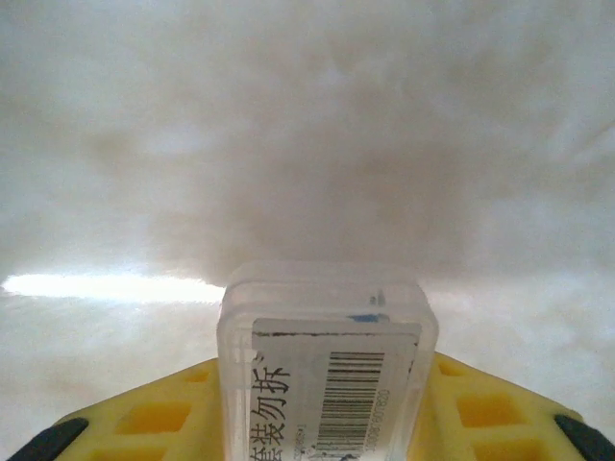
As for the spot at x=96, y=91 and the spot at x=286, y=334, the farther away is the spot at x=96, y=91.
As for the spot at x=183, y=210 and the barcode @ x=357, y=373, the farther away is the spot at x=183, y=210.
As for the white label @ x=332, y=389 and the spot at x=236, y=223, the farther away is the spot at x=236, y=223.
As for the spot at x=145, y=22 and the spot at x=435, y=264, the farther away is the spot at x=435, y=264.
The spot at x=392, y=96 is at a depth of four inches.
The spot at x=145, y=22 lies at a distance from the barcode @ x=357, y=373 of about four inches.
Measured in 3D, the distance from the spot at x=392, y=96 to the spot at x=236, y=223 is two inches.
